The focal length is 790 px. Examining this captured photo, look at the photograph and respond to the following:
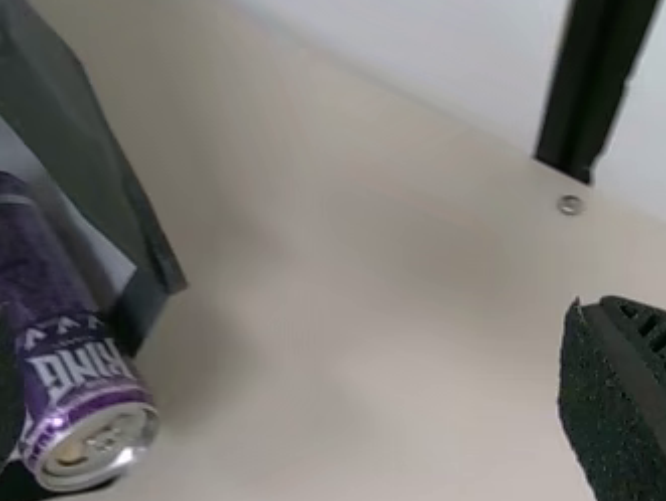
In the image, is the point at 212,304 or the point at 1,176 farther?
the point at 212,304

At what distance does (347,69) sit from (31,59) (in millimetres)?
281

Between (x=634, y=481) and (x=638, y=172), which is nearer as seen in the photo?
(x=634, y=481)

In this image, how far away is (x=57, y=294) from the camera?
341mm

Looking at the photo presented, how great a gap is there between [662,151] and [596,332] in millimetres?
351

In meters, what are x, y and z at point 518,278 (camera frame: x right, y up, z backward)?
(0.105, -0.016, -0.446)

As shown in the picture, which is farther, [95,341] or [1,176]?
[1,176]

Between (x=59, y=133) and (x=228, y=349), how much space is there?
0.18 metres

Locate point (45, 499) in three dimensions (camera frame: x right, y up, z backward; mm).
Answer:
(-146, -127, -399)

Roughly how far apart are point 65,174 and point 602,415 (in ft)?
0.80

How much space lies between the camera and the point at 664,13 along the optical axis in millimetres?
355

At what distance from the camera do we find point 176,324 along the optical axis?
0.45 meters

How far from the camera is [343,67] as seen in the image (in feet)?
1.75

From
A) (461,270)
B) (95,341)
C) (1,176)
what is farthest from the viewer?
(461,270)

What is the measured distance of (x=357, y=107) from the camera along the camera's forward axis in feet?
1.69

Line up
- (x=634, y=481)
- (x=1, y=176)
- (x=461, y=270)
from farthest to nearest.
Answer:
1. (x=461, y=270)
2. (x=1, y=176)
3. (x=634, y=481)

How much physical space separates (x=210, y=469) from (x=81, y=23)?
13.54 inches

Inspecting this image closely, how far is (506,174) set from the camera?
483mm

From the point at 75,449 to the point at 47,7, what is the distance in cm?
38.8

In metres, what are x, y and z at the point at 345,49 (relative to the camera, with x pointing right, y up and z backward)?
(0.008, 0.132, -0.523)

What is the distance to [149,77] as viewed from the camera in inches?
21.33

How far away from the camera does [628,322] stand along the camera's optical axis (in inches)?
4.09

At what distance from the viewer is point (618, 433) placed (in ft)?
0.30
